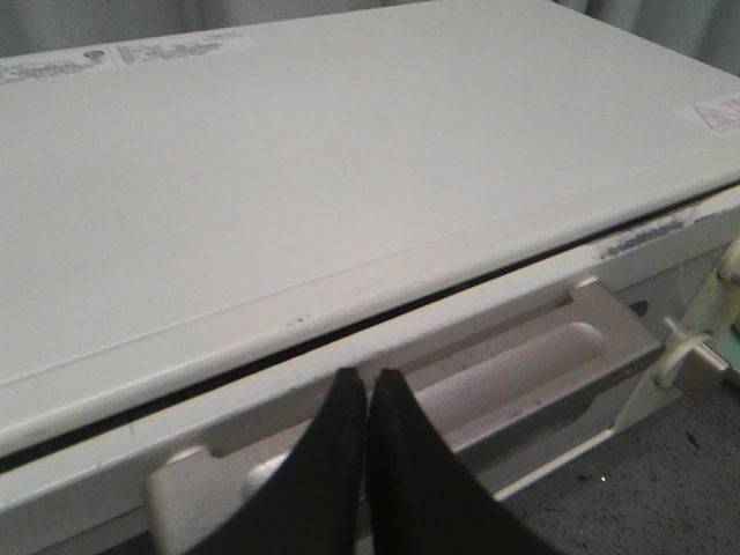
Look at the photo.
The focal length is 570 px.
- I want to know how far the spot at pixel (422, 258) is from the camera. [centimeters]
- 14.6 centimeters or so.
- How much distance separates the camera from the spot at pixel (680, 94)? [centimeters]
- About 23.3 centimeters.
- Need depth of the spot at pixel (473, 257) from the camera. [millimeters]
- Roughly 147 millimeters.
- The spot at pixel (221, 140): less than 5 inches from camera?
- no
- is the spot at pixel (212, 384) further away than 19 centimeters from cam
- no
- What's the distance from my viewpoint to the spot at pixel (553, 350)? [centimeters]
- The depth is 14.5 centimeters.
